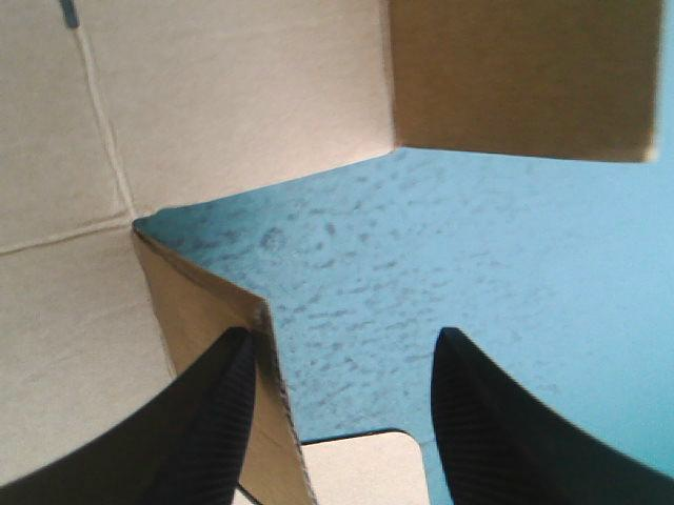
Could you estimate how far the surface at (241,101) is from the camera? 17.9cm
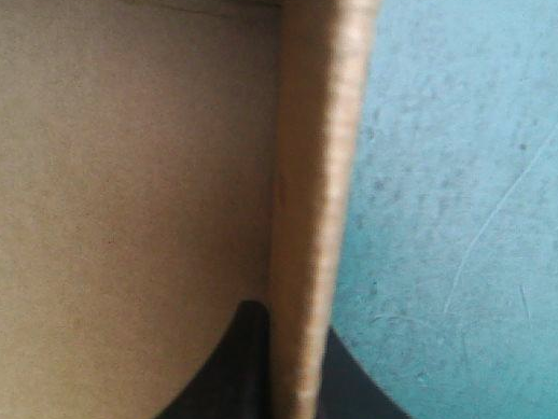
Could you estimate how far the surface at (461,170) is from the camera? 19.3cm
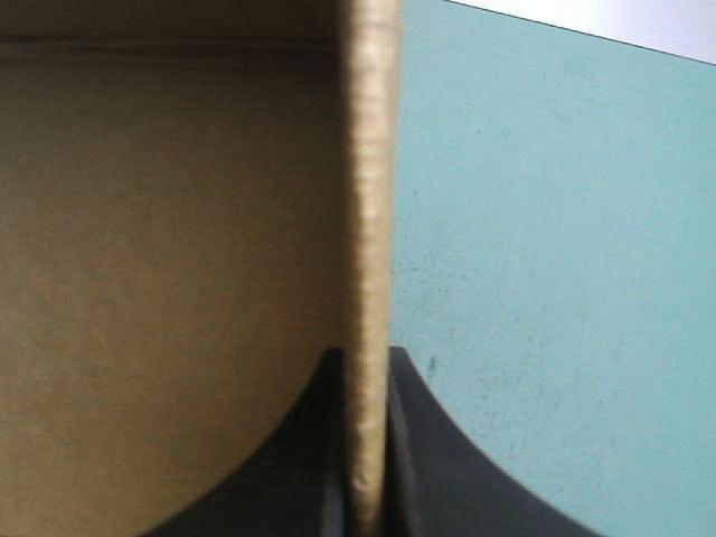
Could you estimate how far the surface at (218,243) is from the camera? 17.6cm
